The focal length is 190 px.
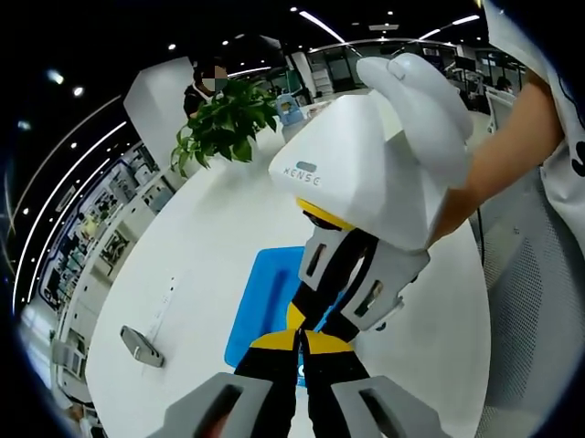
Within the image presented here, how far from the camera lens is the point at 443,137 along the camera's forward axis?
4.0 centimetres

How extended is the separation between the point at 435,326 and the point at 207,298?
366 millimetres

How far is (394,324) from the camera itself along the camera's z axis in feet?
0.638

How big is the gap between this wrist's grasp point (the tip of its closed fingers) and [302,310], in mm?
28

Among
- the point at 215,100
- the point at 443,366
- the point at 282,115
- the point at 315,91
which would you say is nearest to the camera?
the point at 443,366

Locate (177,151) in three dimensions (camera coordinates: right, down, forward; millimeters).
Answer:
(-400, -266, 480)

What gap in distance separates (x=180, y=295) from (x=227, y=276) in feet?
0.441

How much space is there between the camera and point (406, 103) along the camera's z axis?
1.70 inches

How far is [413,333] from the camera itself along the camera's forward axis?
17.8 centimetres

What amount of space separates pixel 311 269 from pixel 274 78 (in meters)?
5.778

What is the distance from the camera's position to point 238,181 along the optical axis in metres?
0.616

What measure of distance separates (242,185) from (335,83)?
211.98 inches

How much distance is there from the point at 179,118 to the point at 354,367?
3.115 metres

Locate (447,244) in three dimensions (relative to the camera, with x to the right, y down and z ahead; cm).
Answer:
(22.0, 1.4, 23.2)

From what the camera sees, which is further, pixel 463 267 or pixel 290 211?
pixel 290 211

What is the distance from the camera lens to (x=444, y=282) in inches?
7.88

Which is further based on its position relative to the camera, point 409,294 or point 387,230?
point 409,294

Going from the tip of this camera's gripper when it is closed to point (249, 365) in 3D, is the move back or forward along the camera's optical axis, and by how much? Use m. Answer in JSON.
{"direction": "back", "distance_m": 0.054}

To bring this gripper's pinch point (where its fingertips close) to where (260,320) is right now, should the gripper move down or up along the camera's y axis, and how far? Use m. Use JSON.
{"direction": "down", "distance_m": 0.060}

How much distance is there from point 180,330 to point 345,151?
1.289ft

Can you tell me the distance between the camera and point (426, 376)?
0.136 m

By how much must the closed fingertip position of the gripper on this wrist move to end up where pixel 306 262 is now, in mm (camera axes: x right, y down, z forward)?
(0, -37, 30)

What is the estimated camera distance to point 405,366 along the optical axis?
15.6cm

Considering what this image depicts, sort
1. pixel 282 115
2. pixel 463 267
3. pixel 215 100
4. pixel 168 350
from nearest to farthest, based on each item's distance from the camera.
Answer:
1. pixel 463 267
2. pixel 168 350
3. pixel 215 100
4. pixel 282 115

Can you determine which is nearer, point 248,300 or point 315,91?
point 248,300

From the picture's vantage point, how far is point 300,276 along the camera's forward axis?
149 millimetres

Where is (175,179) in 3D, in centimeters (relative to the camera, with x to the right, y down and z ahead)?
(-217.1, -95.4, 268.5)
